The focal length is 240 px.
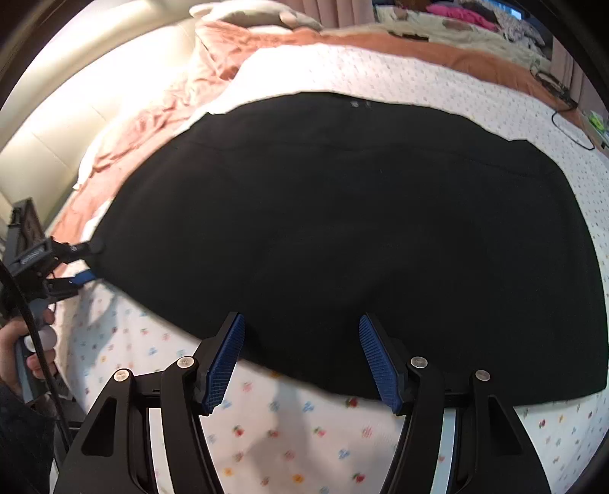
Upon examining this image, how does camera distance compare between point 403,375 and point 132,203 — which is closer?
point 403,375

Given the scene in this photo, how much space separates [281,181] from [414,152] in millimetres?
128

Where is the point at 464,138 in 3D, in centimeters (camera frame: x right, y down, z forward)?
(17.5, -12.0, 19.3)

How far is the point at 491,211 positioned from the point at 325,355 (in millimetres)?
174

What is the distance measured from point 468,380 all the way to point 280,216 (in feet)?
0.511

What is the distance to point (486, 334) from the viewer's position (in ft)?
0.356

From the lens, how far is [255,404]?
111 mm

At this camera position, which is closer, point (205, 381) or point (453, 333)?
point (205, 381)

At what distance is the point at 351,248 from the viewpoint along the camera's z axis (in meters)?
0.151

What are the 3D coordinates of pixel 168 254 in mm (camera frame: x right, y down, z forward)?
(-109, 5, 168)

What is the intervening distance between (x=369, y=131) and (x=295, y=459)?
10.77 inches

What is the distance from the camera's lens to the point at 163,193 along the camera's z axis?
0.192 meters

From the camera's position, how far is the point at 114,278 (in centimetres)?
15.5

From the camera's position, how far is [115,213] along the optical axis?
0.197 meters

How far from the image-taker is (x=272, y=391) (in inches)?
4.52

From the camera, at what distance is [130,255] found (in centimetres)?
16.6

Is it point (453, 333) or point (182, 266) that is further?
point (182, 266)

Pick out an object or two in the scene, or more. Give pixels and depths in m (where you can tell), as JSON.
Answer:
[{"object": "black cable", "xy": [563, 132]}, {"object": "garment", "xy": [362, 212], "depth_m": 0.165}, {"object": "pillow", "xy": [248, 14]}]
